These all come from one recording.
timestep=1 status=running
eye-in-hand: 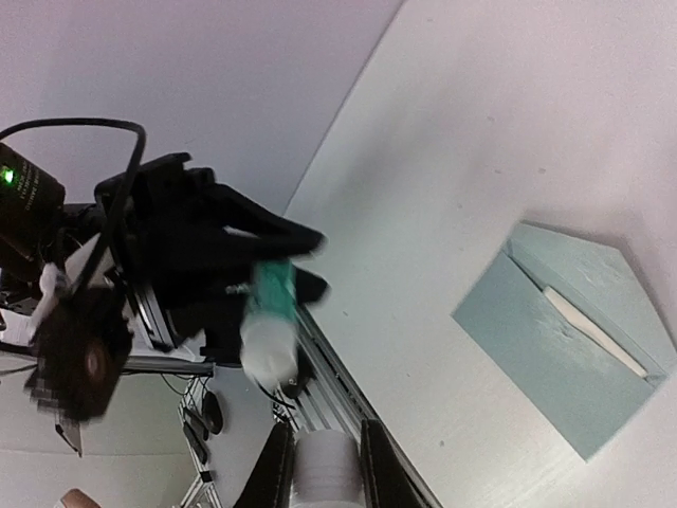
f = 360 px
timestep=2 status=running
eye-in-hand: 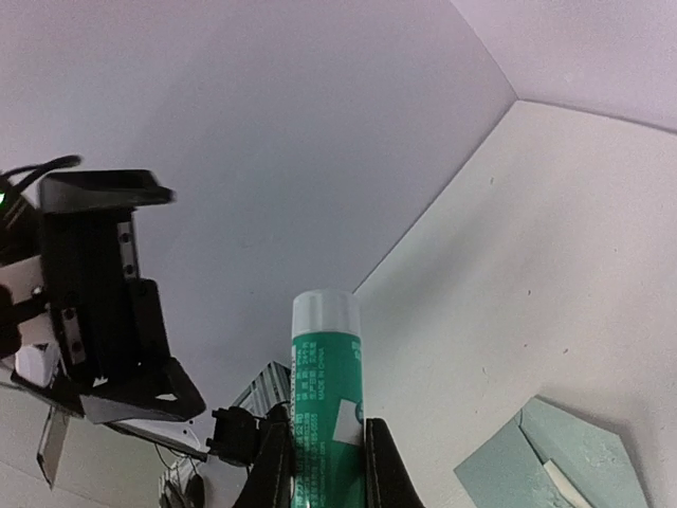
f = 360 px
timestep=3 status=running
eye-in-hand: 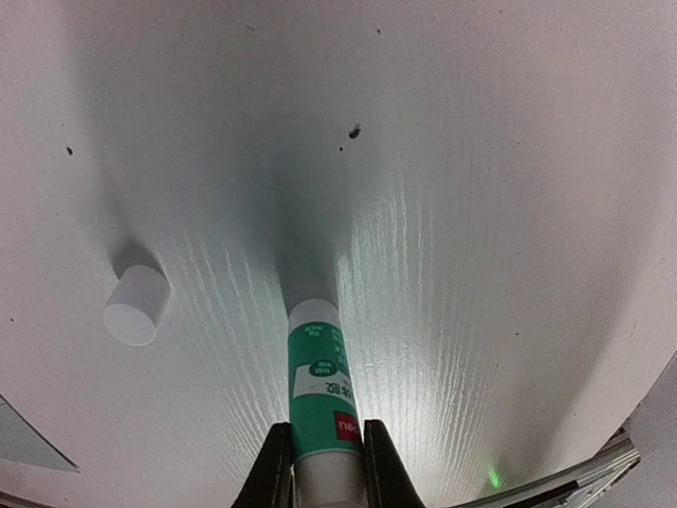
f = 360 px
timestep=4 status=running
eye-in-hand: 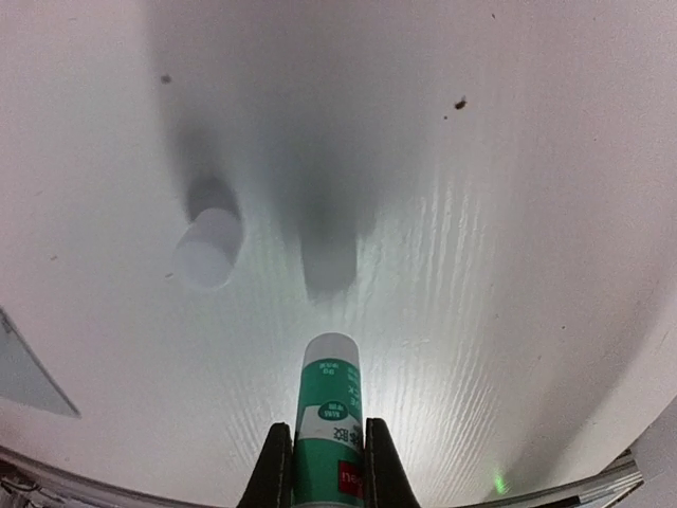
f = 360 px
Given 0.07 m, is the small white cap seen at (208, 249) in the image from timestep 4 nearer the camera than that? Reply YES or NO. NO
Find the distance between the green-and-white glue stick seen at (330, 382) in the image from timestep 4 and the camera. around 0.100 m
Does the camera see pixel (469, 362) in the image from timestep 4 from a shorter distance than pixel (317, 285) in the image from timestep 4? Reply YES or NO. NO
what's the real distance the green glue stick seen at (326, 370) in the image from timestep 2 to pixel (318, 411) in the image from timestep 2 around 0.011 m
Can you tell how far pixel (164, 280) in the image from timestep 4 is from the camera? around 0.138 m
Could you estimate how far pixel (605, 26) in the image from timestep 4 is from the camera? around 0.078 m
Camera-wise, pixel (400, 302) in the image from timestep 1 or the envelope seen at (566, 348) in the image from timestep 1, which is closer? the envelope seen at (566, 348) in the image from timestep 1
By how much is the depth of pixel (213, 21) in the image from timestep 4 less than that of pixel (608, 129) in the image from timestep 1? 0.196 m
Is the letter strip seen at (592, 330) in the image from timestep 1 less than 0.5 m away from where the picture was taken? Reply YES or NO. YES
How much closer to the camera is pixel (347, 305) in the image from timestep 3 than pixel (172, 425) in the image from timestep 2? 0.318 m
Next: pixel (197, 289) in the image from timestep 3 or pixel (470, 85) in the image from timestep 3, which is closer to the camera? pixel (470, 85) in the image from timestep 3
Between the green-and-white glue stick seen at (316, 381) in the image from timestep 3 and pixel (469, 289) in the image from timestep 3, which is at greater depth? pixel (469, 289) in the image from timestep 3
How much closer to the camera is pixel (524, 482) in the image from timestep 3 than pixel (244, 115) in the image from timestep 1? 0.256 m
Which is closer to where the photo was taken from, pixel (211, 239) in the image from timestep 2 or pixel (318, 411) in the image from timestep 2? pixel (318, 411) in the image from timestep 2
